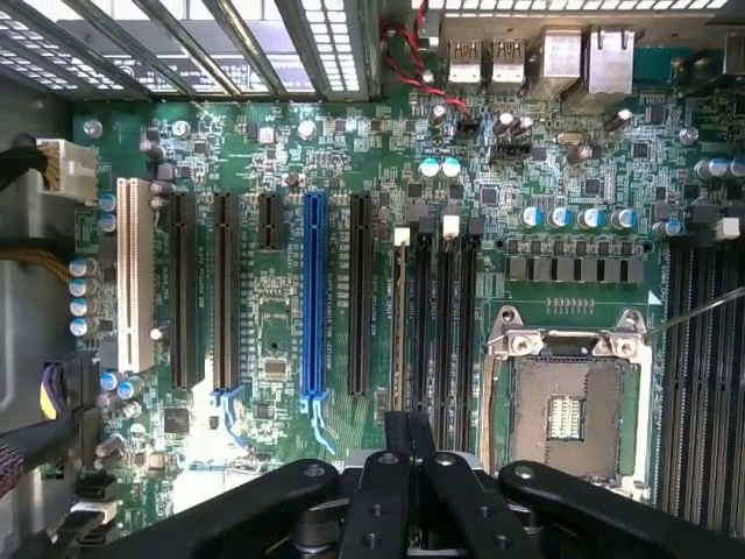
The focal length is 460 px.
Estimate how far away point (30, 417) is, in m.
0.20
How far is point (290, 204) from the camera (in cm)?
21.0
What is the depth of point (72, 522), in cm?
20.6
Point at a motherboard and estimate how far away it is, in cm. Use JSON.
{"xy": [304, 270], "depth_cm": 20.7}
